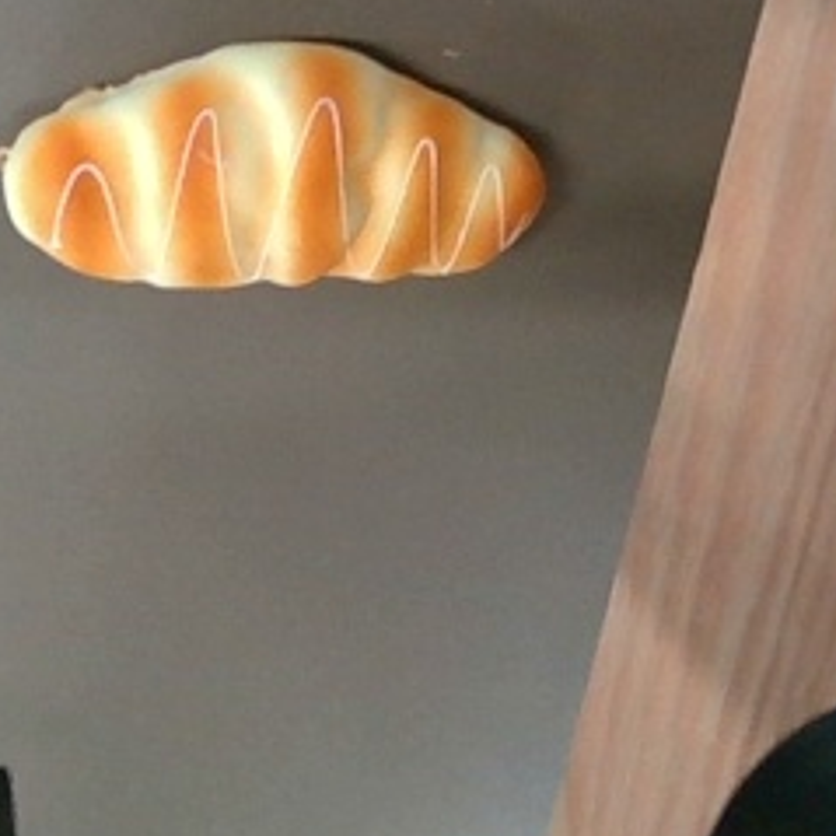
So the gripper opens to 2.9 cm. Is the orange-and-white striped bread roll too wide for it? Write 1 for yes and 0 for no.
1
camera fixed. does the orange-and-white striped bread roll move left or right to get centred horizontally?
right
